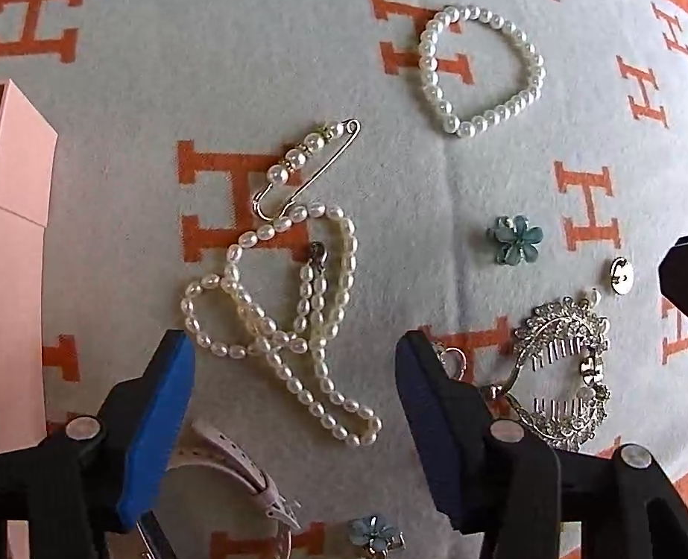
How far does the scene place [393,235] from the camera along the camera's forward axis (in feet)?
0.588

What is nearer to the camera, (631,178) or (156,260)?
(156,260)

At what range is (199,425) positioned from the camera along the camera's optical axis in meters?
0.151

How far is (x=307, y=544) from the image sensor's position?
0.166 meters

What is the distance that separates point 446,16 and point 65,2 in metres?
0.172

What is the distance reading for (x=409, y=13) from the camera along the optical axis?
7.34 inches

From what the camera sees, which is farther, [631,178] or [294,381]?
[631,178]

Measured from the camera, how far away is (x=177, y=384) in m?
0.098

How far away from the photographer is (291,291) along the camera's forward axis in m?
0.167

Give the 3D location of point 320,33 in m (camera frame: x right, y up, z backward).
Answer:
(-0.008, 0.103, -0.173)

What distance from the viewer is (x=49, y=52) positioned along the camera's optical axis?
0.138 meters

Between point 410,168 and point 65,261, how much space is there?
0.453ft

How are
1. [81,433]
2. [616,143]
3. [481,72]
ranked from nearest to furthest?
[81,433]
[481,72]
[616,143]

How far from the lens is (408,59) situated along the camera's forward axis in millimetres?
185

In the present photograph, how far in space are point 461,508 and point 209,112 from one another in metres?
0.152

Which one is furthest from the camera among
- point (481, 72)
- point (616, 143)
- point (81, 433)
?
point (616, 143)

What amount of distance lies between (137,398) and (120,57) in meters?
0.135

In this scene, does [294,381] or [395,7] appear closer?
[294,381]

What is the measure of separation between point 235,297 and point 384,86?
0.106 m

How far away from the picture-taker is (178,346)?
10.3cm

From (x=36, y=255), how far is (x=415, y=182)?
14.7 centimetres

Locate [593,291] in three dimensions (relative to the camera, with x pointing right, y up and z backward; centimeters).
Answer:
(12.7, -0.9, -20.9)

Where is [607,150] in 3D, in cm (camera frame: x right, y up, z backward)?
(15.2, 6.8, -22.2)
